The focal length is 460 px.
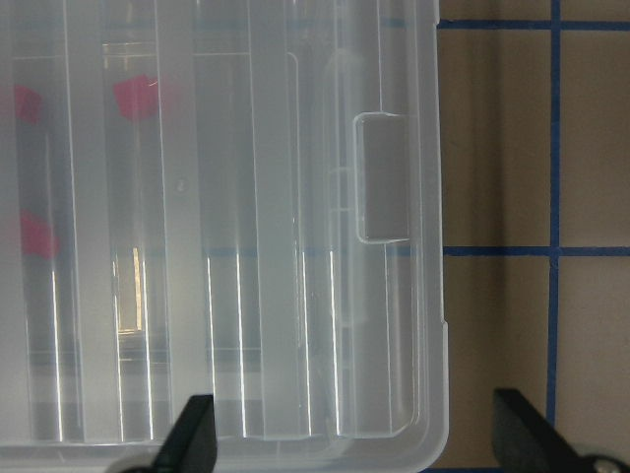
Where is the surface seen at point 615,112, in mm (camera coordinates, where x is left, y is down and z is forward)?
(-320, -132, 488)

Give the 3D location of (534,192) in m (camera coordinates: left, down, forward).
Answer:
(-0.232, -0.047, 0.489)

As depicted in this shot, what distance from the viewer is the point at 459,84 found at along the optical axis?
1.585ft

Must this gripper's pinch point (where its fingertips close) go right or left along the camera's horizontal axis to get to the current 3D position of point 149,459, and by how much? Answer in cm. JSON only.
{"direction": "left", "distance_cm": 14.3}

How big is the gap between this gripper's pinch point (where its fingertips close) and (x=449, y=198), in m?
0.365

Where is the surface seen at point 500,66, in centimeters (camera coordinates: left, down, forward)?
(-19.4, -18.0, 48.3)

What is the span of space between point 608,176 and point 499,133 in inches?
5.04

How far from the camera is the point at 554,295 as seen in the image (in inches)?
19.40

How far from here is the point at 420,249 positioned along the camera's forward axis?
30.1cm

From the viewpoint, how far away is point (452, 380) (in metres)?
0.494

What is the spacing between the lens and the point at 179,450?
4.43 inches

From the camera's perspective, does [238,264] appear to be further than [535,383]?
No

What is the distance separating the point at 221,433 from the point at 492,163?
0.375 m

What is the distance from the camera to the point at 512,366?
494 millimetres

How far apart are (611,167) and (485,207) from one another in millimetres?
143

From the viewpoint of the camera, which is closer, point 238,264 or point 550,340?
point 238,264

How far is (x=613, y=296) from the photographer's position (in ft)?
1.621

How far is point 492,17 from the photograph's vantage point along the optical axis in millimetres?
482

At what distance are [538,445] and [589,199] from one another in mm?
454

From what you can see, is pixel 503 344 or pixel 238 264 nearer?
pixel 238 264

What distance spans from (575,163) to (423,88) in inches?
11.09

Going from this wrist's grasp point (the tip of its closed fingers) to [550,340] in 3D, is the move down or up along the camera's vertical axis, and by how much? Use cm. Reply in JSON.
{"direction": "down", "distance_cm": 5.5}

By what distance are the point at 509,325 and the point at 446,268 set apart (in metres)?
0.093

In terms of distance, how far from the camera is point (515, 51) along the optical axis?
0.483 m

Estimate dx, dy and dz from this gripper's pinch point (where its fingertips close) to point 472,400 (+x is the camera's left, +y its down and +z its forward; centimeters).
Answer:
(-15.7, 12.0, 33.5)
